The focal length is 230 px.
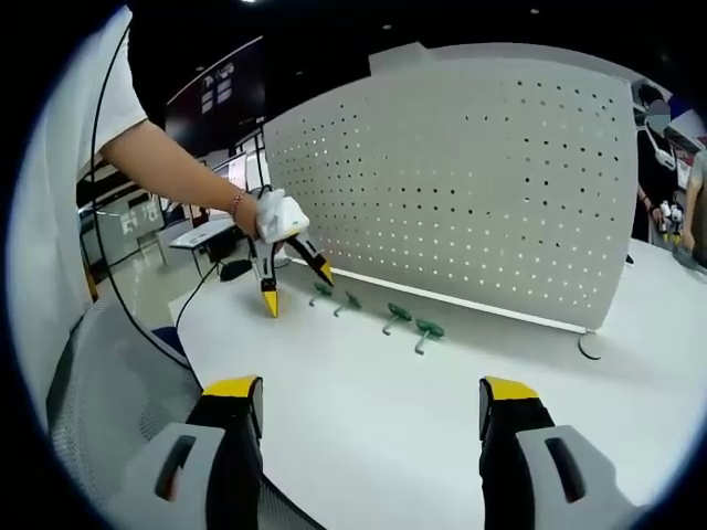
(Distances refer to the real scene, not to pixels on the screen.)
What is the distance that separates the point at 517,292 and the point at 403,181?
9.33 inches

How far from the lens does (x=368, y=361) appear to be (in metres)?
0.278

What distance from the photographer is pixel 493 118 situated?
213 mm

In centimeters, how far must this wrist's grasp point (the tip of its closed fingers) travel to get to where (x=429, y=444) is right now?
12.2

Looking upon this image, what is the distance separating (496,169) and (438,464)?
331 millimetres

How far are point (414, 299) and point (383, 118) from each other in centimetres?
29.9

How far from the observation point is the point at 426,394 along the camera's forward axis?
22.2 centimetres

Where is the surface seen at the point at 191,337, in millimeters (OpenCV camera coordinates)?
(-329, 124, 335)

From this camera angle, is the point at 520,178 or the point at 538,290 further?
the point at 538,290

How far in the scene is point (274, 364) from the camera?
0.280m

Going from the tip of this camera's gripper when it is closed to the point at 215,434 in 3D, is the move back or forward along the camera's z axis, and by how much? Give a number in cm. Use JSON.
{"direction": "back", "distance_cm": 7.6}

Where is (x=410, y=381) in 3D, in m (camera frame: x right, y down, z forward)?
(0.049, 0.126, 0.242)

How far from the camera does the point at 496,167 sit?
0.794ft

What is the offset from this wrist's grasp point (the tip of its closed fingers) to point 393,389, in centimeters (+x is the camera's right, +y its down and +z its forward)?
(1.9, 7.6, 10.8)

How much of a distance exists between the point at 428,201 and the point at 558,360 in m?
0.293

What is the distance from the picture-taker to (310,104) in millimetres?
358

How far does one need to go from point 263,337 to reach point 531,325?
16.45 inches

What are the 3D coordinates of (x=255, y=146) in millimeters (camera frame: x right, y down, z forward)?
(-2642, -2972, 4522)

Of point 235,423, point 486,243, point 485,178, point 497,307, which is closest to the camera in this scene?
point 235,423

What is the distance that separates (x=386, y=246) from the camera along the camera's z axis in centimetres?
40.5

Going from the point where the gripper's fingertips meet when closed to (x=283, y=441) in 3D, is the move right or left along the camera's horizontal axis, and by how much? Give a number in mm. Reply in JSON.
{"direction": "left", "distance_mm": 96}

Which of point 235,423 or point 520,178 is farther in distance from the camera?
point 520,178

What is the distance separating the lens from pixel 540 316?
27.7 centimetres

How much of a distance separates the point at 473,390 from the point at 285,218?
0.335 m

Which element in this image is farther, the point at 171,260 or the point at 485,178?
the point at 171,260

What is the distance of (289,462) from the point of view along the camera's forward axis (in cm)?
15.8

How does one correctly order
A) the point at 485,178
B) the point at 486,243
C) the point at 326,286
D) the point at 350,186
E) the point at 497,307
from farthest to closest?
1. the point at 326,286
2. the point at 350,186
3. the point at 497,307
4. the point at 486,243
5. the point at 485,178
